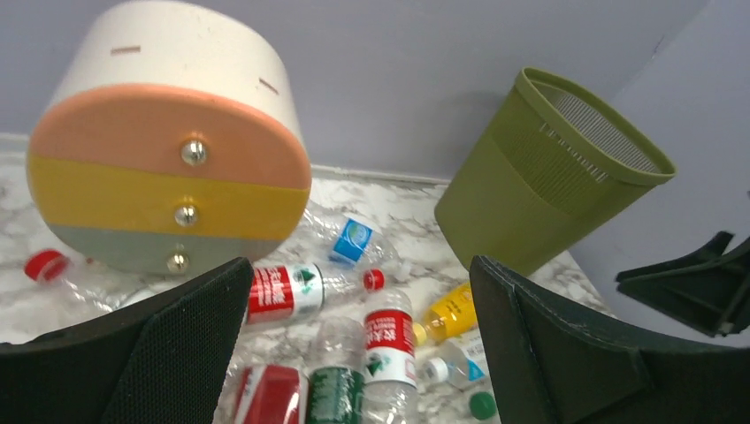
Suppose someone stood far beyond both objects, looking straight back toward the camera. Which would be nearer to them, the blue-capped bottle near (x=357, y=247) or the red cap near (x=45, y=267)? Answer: The blue-capped bottle
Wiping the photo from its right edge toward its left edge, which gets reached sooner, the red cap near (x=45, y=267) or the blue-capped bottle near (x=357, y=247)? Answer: The blue-capped bottle
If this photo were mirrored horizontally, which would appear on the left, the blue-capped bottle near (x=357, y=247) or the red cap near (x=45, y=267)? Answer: The blue-capped bottle
